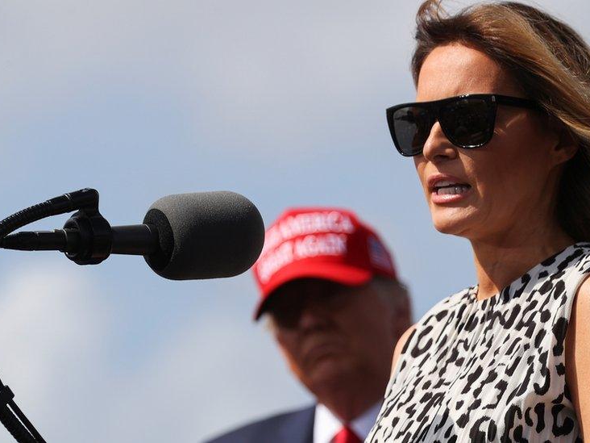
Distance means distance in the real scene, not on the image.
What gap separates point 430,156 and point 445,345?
67 centimetres

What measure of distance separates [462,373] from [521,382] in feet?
2.05

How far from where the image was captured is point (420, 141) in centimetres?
780

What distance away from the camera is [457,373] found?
25.0 ft

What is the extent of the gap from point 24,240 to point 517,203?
85.1 inches

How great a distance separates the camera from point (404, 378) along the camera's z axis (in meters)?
8.23

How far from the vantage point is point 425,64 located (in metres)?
8.03

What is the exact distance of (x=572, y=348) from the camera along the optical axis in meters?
6.80

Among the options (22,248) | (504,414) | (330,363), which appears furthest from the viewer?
(330,363)

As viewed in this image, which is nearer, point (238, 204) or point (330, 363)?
point (238, 204)

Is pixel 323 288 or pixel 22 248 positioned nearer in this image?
pixel 22 248

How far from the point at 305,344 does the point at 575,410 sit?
25.5 feet

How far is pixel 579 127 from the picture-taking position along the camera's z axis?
744 cm

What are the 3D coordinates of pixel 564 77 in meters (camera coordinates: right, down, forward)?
(0.75, -0.40, 7.50)

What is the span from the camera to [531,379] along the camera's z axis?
22.4 ft

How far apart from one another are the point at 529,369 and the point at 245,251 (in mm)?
1024

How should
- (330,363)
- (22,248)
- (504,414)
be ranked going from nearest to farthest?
(22,248) → (504,414) → (330,363)

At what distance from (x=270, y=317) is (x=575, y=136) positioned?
7.34 m

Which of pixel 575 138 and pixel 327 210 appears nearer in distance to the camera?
pixel 575 138

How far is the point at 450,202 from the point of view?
295 inches

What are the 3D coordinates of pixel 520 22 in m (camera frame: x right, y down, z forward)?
(0.65, -0.57, 7.71)

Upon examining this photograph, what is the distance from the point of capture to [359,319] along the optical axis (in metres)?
14.5

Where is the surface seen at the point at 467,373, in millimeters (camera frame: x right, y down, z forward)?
(478, 419, 7428)
